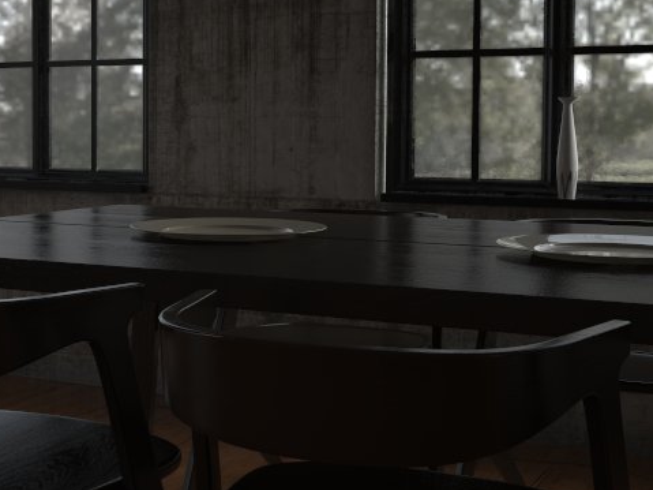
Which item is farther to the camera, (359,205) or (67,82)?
(67,82)

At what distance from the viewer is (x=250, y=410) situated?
180cm

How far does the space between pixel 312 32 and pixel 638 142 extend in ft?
4.72

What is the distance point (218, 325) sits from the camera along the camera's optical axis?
13.7ft

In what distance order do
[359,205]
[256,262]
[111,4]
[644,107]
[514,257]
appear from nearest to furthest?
[256,262], [514,257], [644,107], [359,205], [111,4]

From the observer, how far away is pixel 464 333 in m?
5.19

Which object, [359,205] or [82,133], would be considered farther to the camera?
[82,133]

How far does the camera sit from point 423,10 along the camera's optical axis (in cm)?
523

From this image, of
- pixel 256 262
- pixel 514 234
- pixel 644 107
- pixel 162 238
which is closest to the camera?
pixel 256 262

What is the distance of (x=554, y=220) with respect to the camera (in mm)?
4101

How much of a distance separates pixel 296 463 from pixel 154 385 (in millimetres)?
1879

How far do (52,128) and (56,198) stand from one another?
14.7 inches

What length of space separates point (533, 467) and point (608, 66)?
5.27 ft

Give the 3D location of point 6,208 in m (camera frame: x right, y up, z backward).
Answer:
(-1.63, 0.18, -6.04)

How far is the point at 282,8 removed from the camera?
5.36m

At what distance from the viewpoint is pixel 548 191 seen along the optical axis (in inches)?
200

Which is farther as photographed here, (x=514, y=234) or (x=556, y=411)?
(x=514, y=234)

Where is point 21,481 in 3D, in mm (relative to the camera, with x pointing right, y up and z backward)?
(-610, -473, -2395)

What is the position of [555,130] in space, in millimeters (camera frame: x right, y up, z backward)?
(921, 469, -5032)

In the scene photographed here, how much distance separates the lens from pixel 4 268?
8.58 ft

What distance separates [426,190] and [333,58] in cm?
70

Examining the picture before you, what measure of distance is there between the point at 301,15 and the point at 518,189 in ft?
3.95

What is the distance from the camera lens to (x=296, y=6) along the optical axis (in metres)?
5.34
